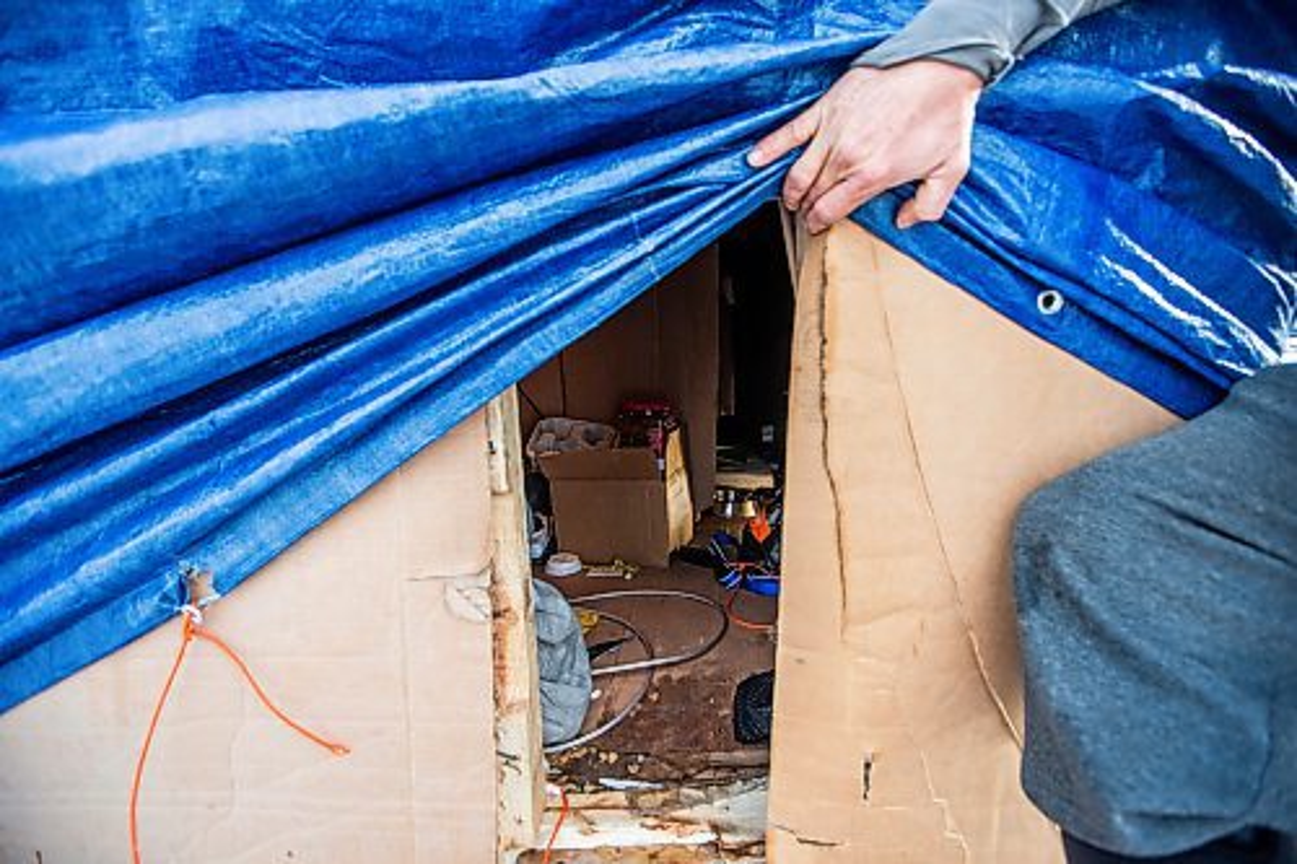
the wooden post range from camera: 1.059 metres
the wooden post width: 0.041 metres
